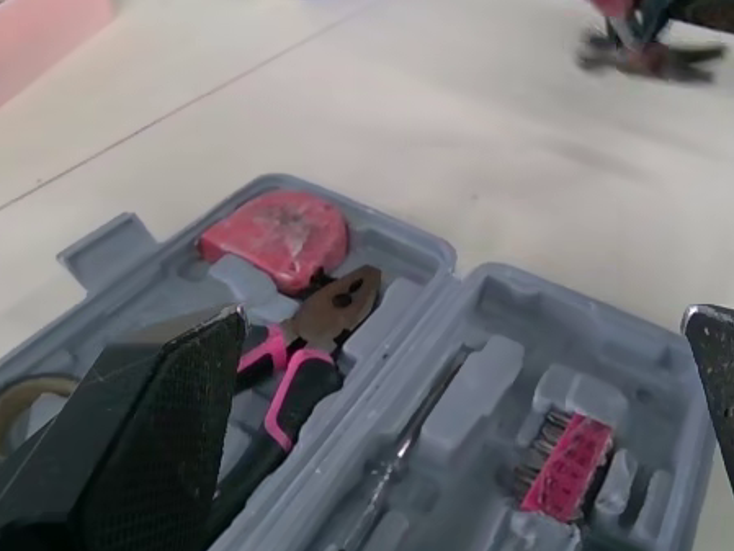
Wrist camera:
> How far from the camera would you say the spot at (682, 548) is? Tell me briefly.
Depth: 20.7 centimetres.
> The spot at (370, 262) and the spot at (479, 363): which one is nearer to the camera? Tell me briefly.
The spot at (479, 363) is closer to the camera.
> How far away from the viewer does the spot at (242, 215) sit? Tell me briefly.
31.6 centimetres.
